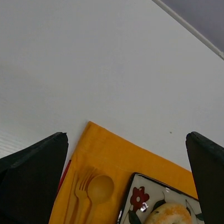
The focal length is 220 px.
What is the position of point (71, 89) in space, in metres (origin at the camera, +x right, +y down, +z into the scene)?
(-0.066, -0.037, 0.369)

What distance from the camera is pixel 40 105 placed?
340mm

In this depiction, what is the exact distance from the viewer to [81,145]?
0.342 meters

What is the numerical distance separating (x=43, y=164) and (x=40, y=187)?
1.1cm

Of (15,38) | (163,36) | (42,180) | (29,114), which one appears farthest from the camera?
(163,36)

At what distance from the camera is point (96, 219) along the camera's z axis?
0.322m

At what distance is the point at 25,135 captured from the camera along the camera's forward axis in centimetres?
31.8

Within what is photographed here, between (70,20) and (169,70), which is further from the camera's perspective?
(169,70)

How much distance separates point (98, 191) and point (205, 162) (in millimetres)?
249

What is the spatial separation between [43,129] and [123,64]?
0.650 feet

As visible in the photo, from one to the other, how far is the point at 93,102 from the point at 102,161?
0.101 m

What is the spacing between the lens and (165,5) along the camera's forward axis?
1.806 ft

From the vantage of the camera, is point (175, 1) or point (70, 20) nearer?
point (70, 20)

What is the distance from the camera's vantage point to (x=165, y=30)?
51.9 centimetres

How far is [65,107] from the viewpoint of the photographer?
35.5 cm

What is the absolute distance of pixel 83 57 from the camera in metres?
0.397

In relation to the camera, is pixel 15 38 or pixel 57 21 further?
pixel 57 21

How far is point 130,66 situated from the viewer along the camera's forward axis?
43.8 centimetres

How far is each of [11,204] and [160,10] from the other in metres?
0.554

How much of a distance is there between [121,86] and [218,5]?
340 mm

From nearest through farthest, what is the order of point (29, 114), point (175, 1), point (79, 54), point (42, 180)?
point (42, 180) → point (29, 114) → point (79, 54) → point (175, 1)

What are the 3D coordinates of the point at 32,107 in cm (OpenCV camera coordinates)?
(-11.7, -0.7, 33.4)

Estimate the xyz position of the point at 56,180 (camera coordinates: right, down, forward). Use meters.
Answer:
(-0.033, 0.041, 0.134)
